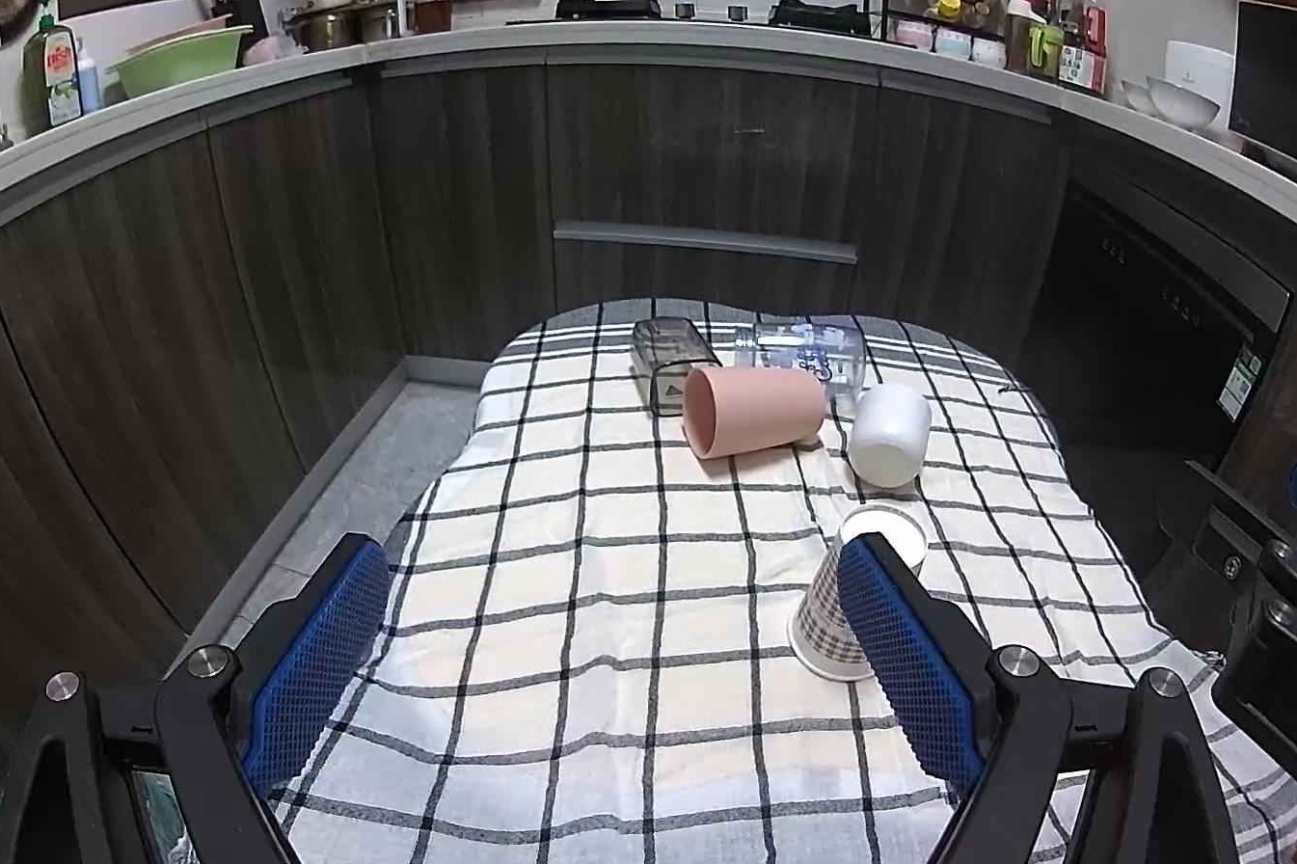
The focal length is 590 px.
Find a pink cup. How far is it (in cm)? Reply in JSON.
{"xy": [755, 406], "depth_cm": 44.8}
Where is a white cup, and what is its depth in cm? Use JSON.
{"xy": [889, 437], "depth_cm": 41.5}
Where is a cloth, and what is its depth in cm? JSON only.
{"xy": [583, 755], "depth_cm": 26.8}
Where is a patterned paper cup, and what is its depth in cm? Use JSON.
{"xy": [824, 641], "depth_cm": 29.9}
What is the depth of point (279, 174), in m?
0.82
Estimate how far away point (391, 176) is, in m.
1.11
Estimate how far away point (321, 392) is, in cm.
103.8
